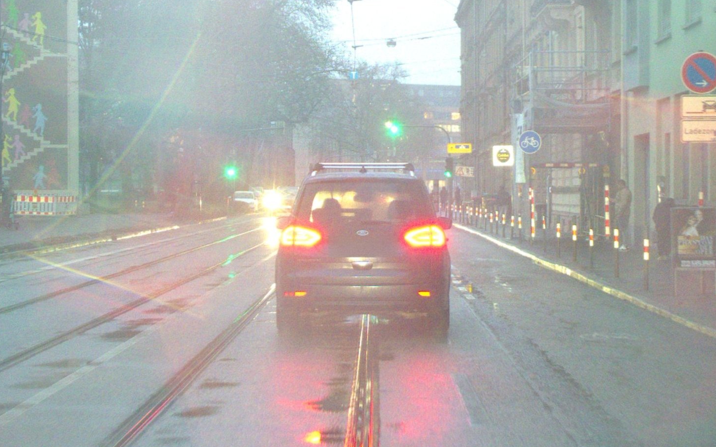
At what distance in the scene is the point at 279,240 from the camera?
1676cm

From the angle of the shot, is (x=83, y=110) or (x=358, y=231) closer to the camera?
(x=358, y=231)

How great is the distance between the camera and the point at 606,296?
24.3 m

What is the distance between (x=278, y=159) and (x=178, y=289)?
1618mm

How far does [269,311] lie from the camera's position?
1660 centimetres

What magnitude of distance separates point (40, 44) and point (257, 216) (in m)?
63.6

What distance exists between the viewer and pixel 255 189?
16777 mm

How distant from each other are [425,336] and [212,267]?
2.22m

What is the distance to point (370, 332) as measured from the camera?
16.7 meters

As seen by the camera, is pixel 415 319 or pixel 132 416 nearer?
pixel 132 416

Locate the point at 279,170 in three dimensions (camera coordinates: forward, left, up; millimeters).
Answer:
(16660, 774, 523)

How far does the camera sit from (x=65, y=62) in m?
78.4

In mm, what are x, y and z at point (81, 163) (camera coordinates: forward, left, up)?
(78731, 12872, 2792)

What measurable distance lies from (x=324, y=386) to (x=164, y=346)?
1.62 meters

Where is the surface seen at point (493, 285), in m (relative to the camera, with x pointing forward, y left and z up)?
(16.74, -1.34, -0.62)

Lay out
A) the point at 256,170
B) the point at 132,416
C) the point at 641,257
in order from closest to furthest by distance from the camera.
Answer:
the point at 132,416, the point at 256,170, the point at 641,257

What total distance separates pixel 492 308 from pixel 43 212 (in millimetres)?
60818

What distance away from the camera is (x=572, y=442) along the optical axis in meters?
10.3

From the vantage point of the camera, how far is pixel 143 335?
663 inches

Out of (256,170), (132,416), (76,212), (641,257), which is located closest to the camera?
(132,416)

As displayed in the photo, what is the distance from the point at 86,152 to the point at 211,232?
63.1 m

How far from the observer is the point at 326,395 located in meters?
16.6

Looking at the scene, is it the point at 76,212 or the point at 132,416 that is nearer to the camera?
the point at 132,416
